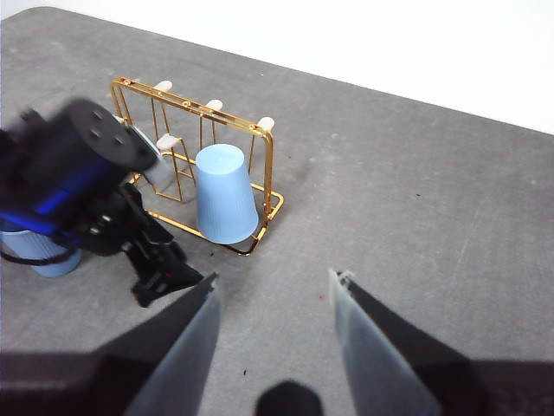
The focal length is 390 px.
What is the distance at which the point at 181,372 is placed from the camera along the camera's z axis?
8.8 centimetres

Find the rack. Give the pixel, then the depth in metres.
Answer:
(139, 87), 0.509 metres

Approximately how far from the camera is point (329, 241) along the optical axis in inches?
22.02

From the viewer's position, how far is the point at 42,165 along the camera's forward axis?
270 millimetres

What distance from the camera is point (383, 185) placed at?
0.641m

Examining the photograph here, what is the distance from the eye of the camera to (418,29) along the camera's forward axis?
722 mm

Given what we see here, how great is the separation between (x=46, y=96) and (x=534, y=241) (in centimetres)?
86.1

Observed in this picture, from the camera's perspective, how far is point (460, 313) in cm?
50.0

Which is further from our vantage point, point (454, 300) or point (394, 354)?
point (454, 300)

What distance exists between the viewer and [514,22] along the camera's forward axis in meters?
0.658

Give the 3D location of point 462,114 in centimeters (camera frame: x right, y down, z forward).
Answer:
(36.1, -18.6, 79.3)

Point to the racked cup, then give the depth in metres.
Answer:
[226, 195], 0.445 metres

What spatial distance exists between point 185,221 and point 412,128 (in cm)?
46.3

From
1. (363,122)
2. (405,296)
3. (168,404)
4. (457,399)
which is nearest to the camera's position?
(457,399)

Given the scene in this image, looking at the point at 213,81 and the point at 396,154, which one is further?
the point at 213,81

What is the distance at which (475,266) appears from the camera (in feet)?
1.801

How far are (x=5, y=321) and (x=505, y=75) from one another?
0.865 meters

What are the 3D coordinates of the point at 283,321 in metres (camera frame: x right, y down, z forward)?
(-0.001, 0.139, 0.474)

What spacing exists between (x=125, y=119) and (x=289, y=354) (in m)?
0.350
